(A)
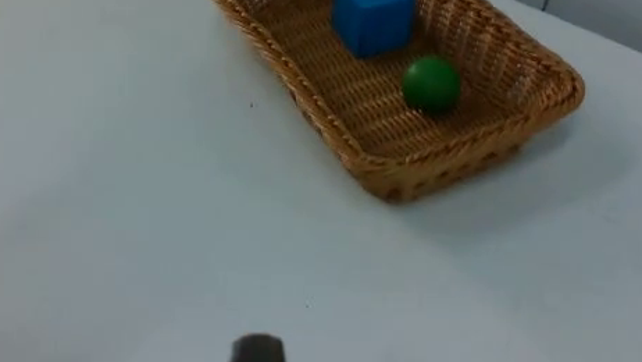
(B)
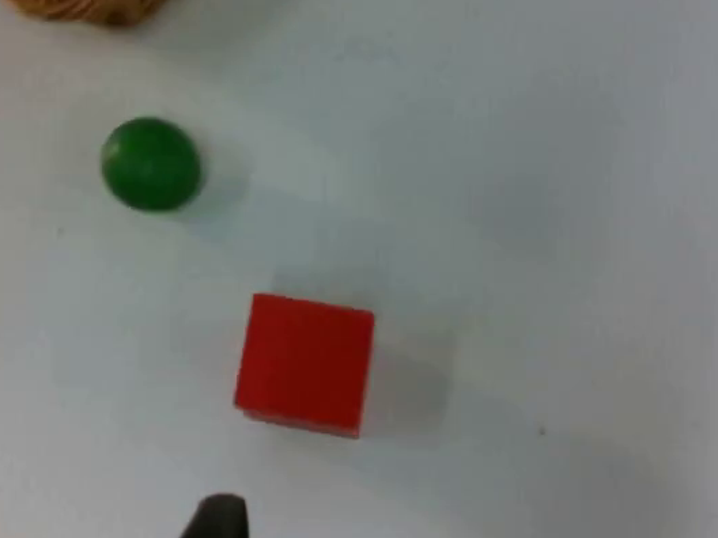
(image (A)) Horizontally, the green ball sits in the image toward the right.
